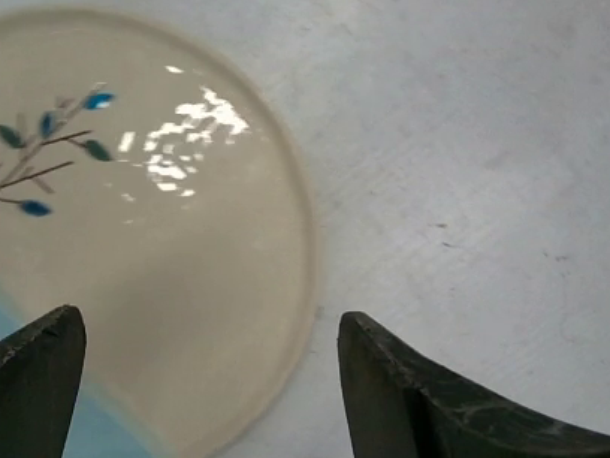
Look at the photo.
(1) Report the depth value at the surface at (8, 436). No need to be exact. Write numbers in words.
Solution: Ninety-six millimetres.
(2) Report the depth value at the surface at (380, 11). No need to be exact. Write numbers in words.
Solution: Two hundred fifty-nine millimetres.
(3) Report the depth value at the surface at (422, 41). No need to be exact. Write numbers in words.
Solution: Two hundred sixty-two millimetres.
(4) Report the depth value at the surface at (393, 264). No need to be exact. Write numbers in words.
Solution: Two hundred sixty-nine millimetres.
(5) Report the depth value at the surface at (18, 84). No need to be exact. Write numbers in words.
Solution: Two hundred forty-two millimetres.
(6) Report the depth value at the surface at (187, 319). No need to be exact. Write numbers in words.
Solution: Two hundred sixty millimetres.
